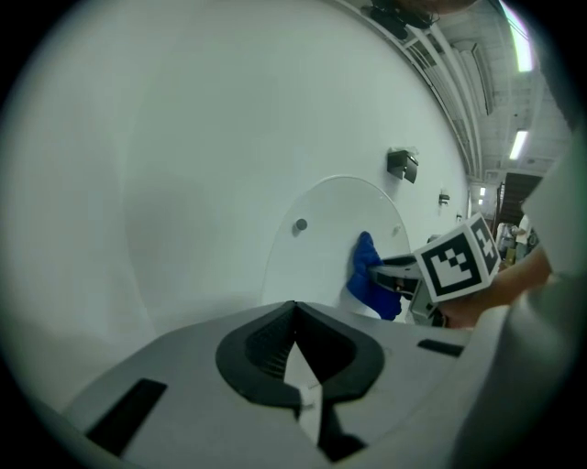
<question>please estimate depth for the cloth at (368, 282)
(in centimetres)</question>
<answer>Its depth is about 23.4cm.</answer>
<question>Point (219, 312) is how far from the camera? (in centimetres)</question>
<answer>I'd estimate 43.4cm.</answer>
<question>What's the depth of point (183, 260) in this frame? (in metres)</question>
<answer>Point (183, 260) sits about 0.360m away.</answer>
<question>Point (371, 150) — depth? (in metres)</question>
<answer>Roughly 0.542m.</answer>
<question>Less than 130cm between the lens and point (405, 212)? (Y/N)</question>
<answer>Y</answer>
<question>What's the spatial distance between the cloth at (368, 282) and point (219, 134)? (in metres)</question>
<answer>Roughly 0.535m.</answer>
